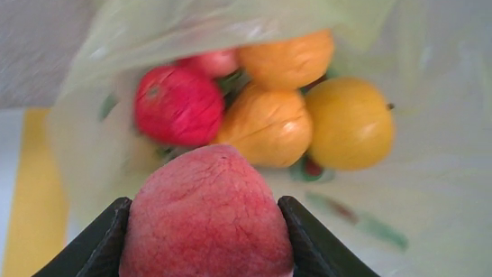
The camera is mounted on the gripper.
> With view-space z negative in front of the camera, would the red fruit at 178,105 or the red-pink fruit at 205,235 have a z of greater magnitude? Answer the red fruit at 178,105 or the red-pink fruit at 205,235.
the red fruit
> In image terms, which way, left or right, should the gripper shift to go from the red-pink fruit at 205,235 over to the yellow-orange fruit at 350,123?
right
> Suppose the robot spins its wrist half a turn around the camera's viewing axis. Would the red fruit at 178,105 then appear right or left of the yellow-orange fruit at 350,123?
right
